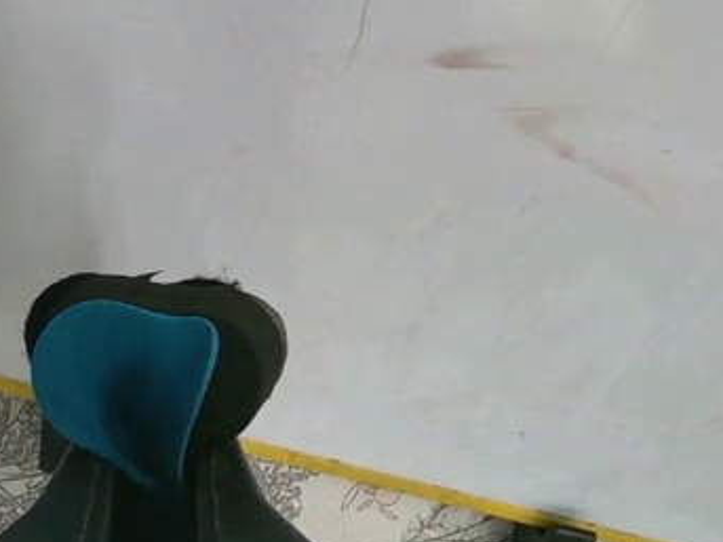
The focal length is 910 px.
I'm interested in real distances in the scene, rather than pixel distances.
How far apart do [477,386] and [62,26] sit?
0.146 metres

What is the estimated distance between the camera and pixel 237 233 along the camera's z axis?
229mm

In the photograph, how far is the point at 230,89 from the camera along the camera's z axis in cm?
20.6

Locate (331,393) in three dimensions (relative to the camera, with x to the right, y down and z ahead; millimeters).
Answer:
(-9, 35, 259)

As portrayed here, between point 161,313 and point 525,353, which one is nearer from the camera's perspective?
point 161,313

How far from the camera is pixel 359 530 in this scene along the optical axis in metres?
0.301

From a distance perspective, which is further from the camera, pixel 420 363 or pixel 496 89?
pixel 420 363

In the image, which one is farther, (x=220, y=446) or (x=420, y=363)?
(x=420, y=363)

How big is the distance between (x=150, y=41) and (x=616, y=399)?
159mm

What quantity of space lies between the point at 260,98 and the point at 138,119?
0.029 metres

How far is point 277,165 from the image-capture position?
8.56 inches

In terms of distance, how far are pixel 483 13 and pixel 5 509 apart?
201 mm

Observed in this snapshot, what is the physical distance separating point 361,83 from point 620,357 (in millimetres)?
106

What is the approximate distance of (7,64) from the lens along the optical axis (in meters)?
0.200

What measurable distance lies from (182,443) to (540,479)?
18.1 cm

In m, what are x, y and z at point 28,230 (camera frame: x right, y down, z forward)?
(-0.087, -0.011, 0.227)

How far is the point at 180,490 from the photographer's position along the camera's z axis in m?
0.118

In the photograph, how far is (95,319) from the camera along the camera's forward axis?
11.6 centimetres

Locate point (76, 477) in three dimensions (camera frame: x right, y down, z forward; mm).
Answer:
(-36, 26, 109)

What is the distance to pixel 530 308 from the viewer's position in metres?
0.246

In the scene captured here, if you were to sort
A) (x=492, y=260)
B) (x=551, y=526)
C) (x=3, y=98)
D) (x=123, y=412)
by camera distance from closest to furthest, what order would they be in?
(x=123, y=412) → (x=3, y=98) → (x=492, y=260) → (x=551, y=526)

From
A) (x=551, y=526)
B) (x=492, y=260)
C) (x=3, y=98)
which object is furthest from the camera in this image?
(x=551, y=526)

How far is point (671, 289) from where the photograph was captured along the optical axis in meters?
0.245
